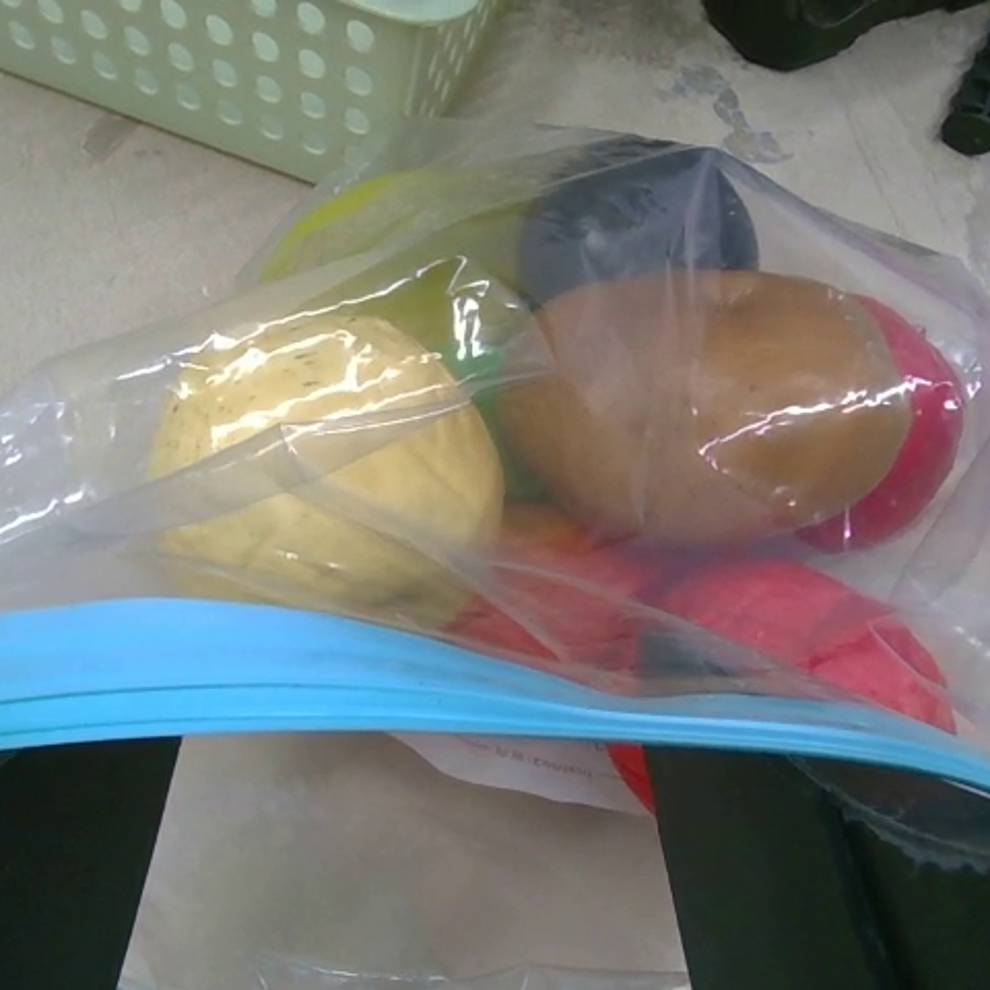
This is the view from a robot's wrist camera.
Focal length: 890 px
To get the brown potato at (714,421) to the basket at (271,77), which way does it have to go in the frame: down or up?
up

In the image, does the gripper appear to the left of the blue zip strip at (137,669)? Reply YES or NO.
NO

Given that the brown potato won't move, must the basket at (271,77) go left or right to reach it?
right

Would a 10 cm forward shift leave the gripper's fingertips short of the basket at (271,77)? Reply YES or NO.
YES

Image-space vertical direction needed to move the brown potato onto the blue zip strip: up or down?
down

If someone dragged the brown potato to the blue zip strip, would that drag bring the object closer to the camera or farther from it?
closer

